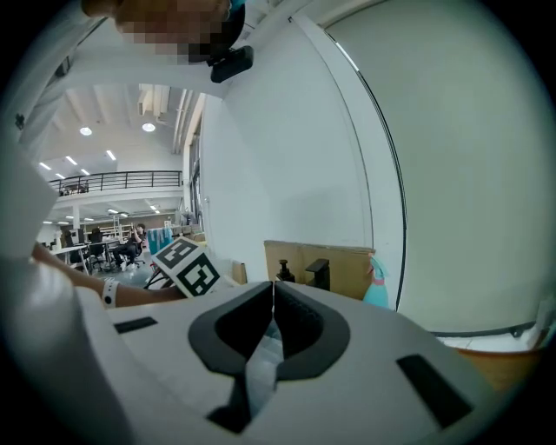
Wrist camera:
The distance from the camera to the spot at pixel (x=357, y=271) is 39.5 cm.
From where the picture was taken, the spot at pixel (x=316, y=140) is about 49.6 cm away.
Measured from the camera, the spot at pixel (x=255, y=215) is 86.5 cm away.
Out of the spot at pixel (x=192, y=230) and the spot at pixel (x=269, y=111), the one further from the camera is the spot at pixel (x=192, y=230).
